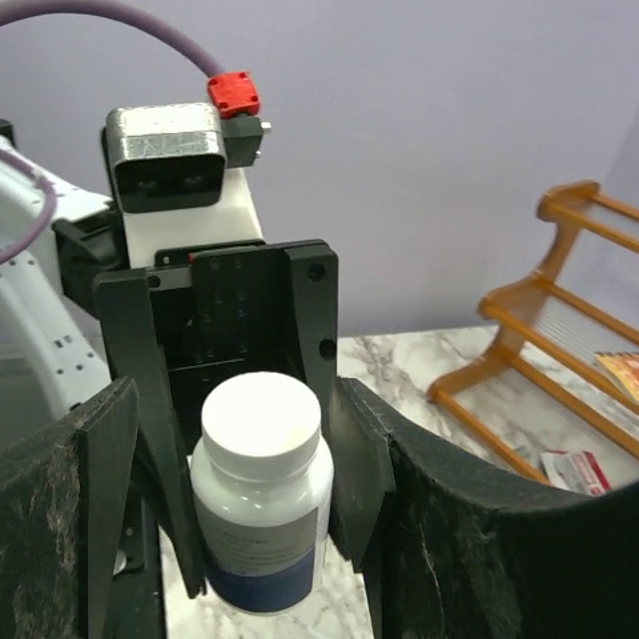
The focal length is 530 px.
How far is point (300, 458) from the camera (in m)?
0.162
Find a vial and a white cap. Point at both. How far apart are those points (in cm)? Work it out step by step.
Vial: pixel (262, 459), depth: about 15.7 cm
White cap: pixel (260, 416), depth: about 16.9 cm
Gap across the image: about 1.1 cm
Depth gap = 16.9 - 15.7 = 1.2 cm
Straight-line distance = sqrt(gap across the image^2 + depth gap^2) = sqrt(1.1^2 + 1.2^2) = 1.6 cm
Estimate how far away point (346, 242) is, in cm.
79.8
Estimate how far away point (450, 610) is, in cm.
6.7
